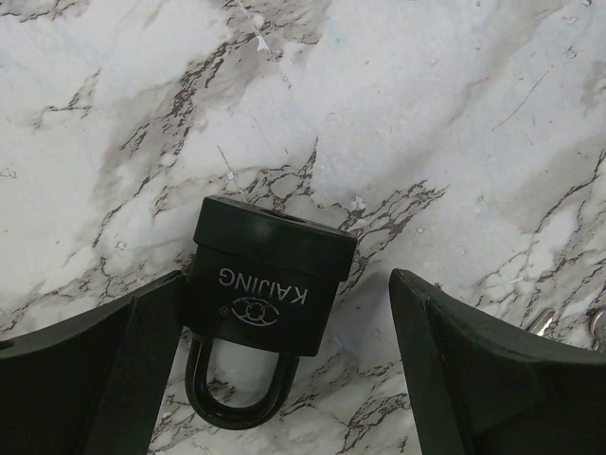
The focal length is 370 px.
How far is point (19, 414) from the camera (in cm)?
6.1
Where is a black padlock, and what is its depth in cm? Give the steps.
Location: (270, 267)
Edge pixels: (186, 302), (321, 339)
Apparent span = sqrt((321 - 186)^2 + (339 - 302)^2) = 140 px
Physical span: about 5.0 cm
Distance = focal length * physical span / apparent span = 370 * 5.0 / 140 = 13.2 cm
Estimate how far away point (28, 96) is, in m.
0.14
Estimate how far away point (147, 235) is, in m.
0.15
